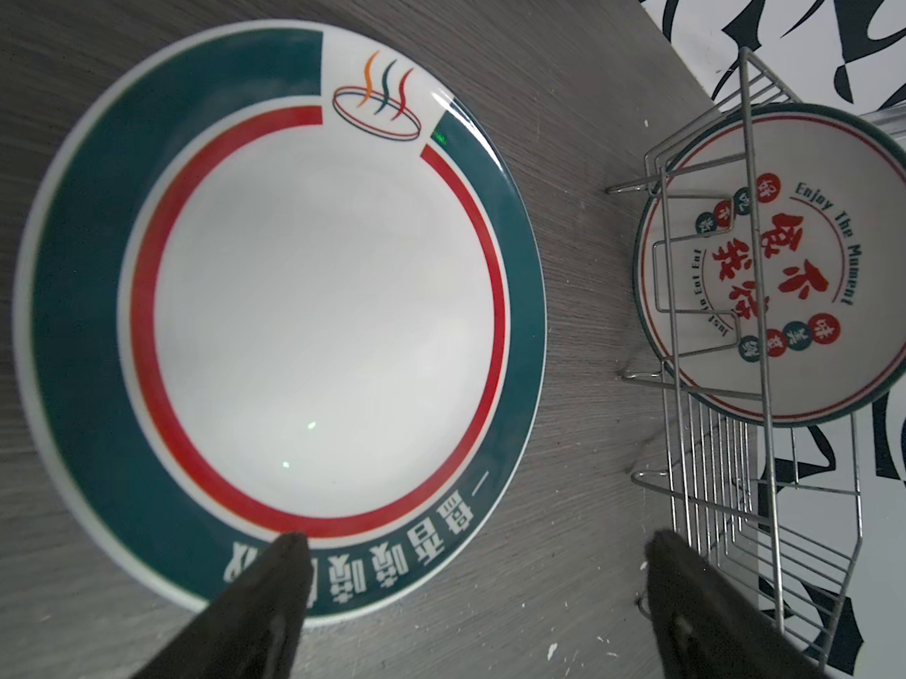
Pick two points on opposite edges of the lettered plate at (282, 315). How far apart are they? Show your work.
Physical span ≈ 20.5 cm
Opposite edges: (15, 288), (544, 350)
Span in the image = √((544 - 15)² + (350 - 288)²) = 533 px
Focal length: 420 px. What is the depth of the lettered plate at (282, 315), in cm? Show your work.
Depth = focal length · physical span / span in the image = 420 · 20.5 / 533 = 16.2 cm
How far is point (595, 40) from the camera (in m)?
0.351
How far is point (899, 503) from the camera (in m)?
0.578
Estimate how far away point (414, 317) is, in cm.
20.6
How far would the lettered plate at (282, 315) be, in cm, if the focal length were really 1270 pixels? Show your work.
Depth = focal length · physical span / span in the image = 1270 · 20.5 / 533 = 48.8 cm
